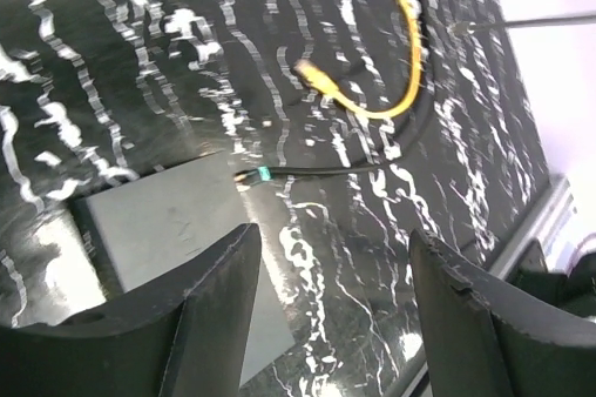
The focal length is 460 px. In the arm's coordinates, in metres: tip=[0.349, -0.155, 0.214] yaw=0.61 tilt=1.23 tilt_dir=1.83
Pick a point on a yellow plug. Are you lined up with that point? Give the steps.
Yellow plug: pixel (317, 79)
Going straight down, the gripper lands at: (129, 252)
Offset right in the image ≈ 0.159 m
Offset up in the image ≈ 0.168 m
Image right, in the arm's axes = (cos(yaw), sin(yaw)) = (cos(0.61), sin(0.61)) = (0.820, 0.573)
Image up, in the arm's axes = (-sin(yaw), cos(yaw)) = (-0.573, 0.820)
Move = offset right × image right + offset up × image up = 0.159 × (0.820, 0.573) + 0.168 × (-0.573, 0.820) = (0.034, 0.229) m
New position = tip + move = (0.349, -0.155) + (0.034, 0.229) = (0.383, 0.074) m
Distance to move = √(0.034² + 0.229²) = 0.232 m
Lined up (within 0.02 m)? 0.232 ≥ 0.02, so no
